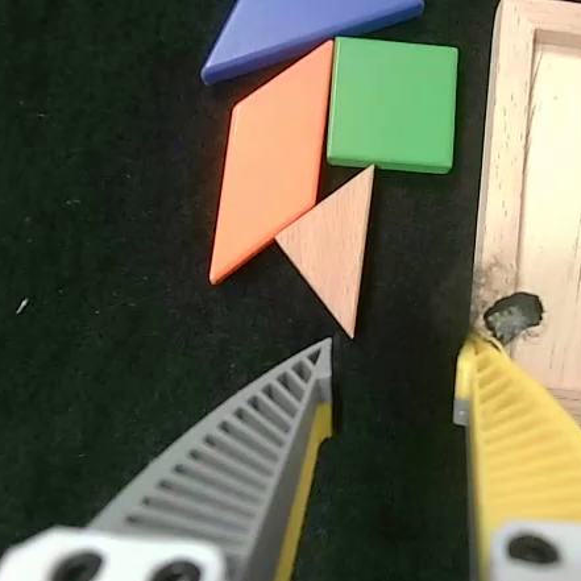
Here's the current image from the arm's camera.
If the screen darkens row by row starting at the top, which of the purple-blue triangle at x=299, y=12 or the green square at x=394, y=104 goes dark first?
the purple-blue triangle
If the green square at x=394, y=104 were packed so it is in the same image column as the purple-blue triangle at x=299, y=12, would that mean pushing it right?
no
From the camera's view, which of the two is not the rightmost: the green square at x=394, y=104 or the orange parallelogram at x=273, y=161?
the orange parallelogram
